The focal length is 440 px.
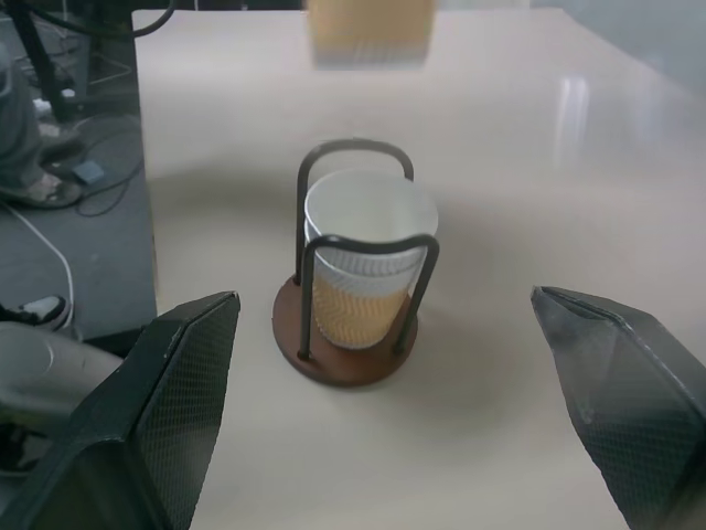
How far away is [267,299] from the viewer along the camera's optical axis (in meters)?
0.323

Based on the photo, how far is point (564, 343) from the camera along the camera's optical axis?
0.088m

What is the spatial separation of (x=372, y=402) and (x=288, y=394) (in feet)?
0.177

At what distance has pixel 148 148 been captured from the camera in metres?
0.429

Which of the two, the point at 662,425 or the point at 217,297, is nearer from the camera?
the point at 662,425

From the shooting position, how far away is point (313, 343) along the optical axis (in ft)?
0.942

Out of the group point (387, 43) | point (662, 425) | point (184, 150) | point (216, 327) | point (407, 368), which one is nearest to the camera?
point (662, 425)

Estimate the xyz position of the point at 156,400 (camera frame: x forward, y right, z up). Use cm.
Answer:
(6.1, -2.7, -1.8)

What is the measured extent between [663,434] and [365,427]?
0.223m

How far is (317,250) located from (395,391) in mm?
123

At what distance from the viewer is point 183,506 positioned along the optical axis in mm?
69

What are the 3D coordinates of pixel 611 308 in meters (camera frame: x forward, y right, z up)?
(0.078, 0.047, -0.007)

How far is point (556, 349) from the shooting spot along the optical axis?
9.1cm

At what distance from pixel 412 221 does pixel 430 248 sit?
2.0 cm

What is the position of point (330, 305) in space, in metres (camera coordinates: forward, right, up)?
(0.248, -0.011, -0.021)

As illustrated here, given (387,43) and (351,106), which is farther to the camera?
(351,106)

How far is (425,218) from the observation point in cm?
23.5

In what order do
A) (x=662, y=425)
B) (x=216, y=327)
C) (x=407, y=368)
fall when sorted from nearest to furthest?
(x=662, y=425)
(x=216, y=327)
(x=407, y=368)

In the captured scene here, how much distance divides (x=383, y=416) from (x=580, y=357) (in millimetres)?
210

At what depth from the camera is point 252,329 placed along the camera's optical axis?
1.001ft

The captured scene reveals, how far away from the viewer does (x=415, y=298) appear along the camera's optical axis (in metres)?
0.261

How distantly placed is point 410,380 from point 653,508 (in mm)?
232
